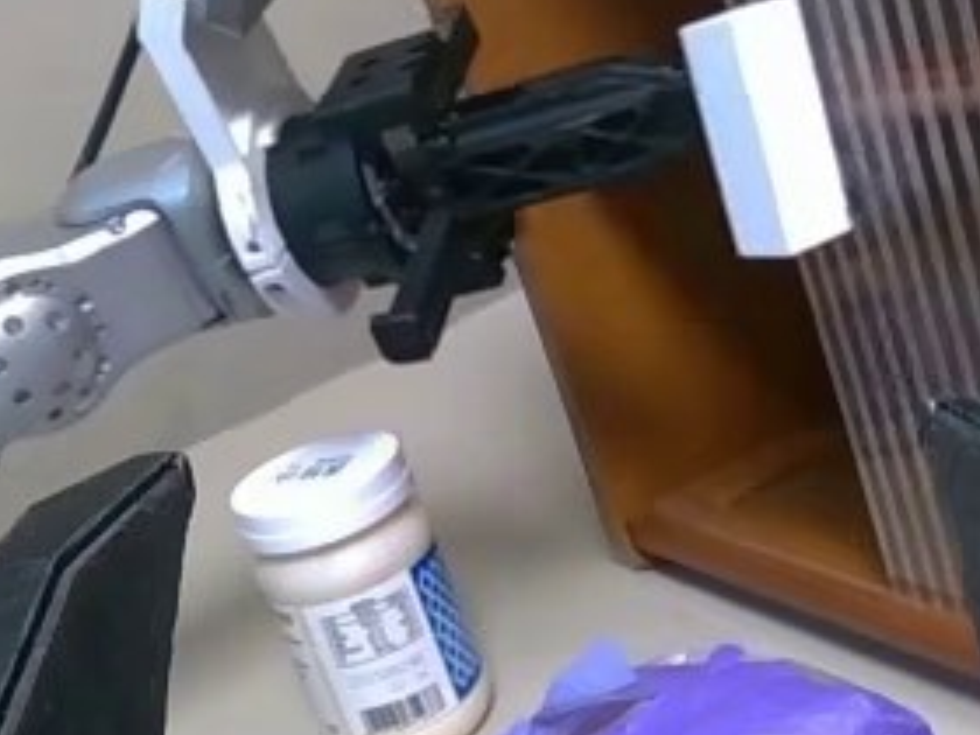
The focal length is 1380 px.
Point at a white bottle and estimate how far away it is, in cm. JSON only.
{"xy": [351, 568], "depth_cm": 40.6}
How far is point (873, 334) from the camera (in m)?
0.352
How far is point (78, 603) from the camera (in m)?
0.085
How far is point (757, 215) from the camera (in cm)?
34.5
